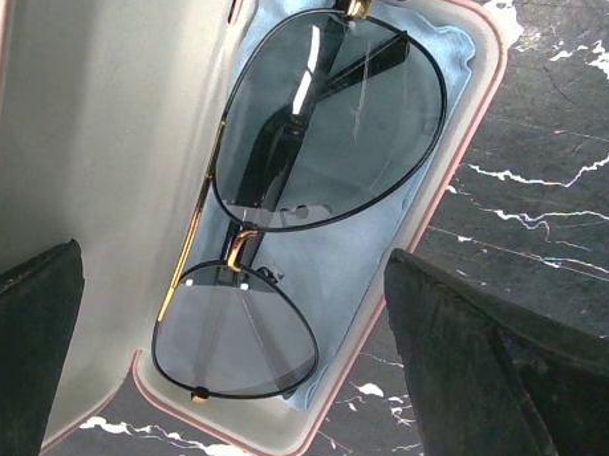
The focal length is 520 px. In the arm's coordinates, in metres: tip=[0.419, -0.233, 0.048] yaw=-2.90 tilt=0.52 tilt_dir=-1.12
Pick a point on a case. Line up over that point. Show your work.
Case: pixel (105, 12)
Going straight down, the gripper lands at: (232, 238)
Gap right in the picture ≈ -0.023 m
Gap up in the picture ≈ 0.067 m
Picture right, in the arm's axes = (cos(yaw), sin(yaw)) = (cos(-2.90), sin(-2.90)) = (-0.971, -0.239)
Picture up, in the arm's axes = (-sin(yaw), cos(yaw)) = (0.239, -0.971)
Move = gap right × picture right + gap up × picture up = -0.023 × (-0.971, -0.239) + 0.067 × (0.239, -0.971) = (0.038, -0.060) m
Goal = tip + move = (0.419, -0.233) + (0.038, -0.060) = (0.457, -0.293) m
Length of the move = √(0.038² + (-0.060)²) = 0.071 m
Lined up before the move (within 0.02 m)? 0.071 ≥ 0.02, so no
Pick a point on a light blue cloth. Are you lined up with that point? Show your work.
Light blue cloth: pixel (329, 261)
Going straight down, the gripper lands at: (232, 238)
Gap right in the picture ≈ 0.030 m
Gap up in the picture ≈ -0.008 m
Picture right, in the arm's axes = (cos(yaw), sin(yaw)) = (cos(-2.90), sin(-2.90)) = (-0.971, -0.239)
Picture up, in the arm's axes = (-sin(yaw), cos(yaw)) = (0.239, -0.971)
Move = gap right × picture right + gap up × picture up = 0.030 × (-0.971, -0.239) + (-0.008) × (0.239, -0.971) = (-0.031, 0.001) m
Goal = tip + move = (0.419, -0.233) + (-0.031, 0.001) = (0.388, -0.232) m
Length of the move = √((-0.031)² + 0.001²) = 0.031 m
Lined up (within 0.02 m)? 0.031 ≥ 0.02, so no
